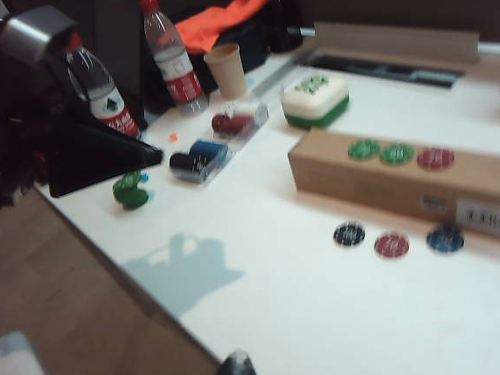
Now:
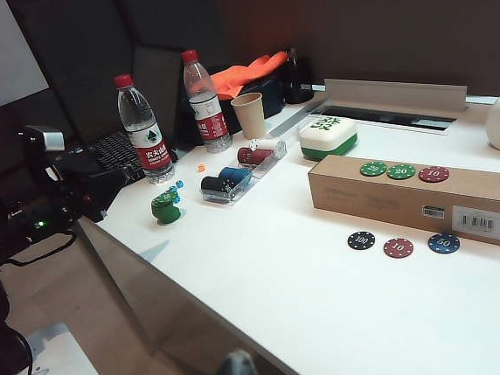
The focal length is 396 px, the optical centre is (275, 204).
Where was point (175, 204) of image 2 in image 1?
[141, 185]
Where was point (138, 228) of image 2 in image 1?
[100, 214]
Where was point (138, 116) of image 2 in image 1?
[93, 82]
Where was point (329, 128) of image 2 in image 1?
[315, 91]
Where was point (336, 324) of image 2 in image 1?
[316, 348]
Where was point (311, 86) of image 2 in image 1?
[299, 31]
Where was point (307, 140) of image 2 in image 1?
[290, 106]
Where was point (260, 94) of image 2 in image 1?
[237, 47]
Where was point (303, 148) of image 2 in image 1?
[287, 115]
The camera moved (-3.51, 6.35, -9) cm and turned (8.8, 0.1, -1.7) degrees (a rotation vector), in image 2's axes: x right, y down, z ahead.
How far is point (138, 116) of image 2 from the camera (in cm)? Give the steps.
Same point in image 1: (93, 82)
Lens distortion: small
Without the rotation = (93, 82) rotated by (-8.8, -0.1, 1.7) degrees = (101, 141)
Parallax in x = 101 - 138 = -37 px
Pixels from centre = 101 - 275 = -174 px
Depth = (focal length × move right - pixels from centre × move ahead) / parallax = (396 × (-3.51) - (-174) × (-9)) / (-37) = (-1389.96 - 1566) / (-37) = -2955.96 / (-37) = 79.9 cm
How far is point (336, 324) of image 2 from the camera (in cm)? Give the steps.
Same point in image 1: (316, 348)
Lens distortion: small
Without the rotation = (316, 348) rotated by (-8.8, -0.1, 1.7) degrees = (313, 423)
Parallax in y = 423 - 324 = 99 px
Pixels from centre = 423 - 204 = 219 px
Depth = (focal length × move down - pixels from centre × move ahead) / parallax = (396 × 6.35 - 219 × (-9)) / 99 = (2514.6 - (-1971)) / 99 = 4485.6 / 99 = 45.3 cm
